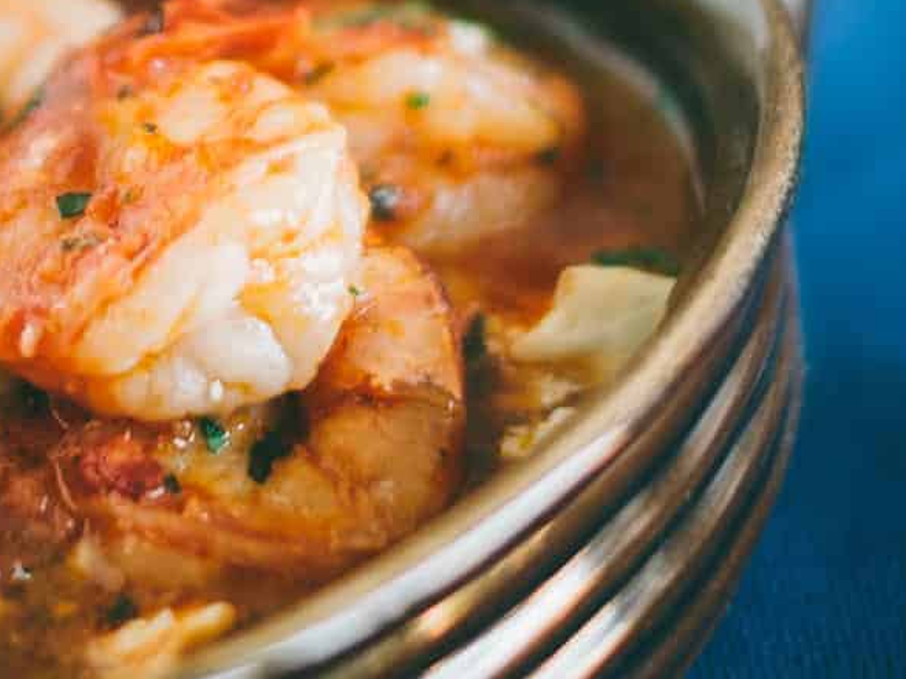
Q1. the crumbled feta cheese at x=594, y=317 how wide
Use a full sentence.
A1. Edge to edge, the crumbled feta cheese at x=594, y=317 spans 1 cm.

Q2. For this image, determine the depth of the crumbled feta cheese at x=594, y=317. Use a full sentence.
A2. The distance between the lens and the crumbled feta cheese at x=594, y=317 is 43 cm.

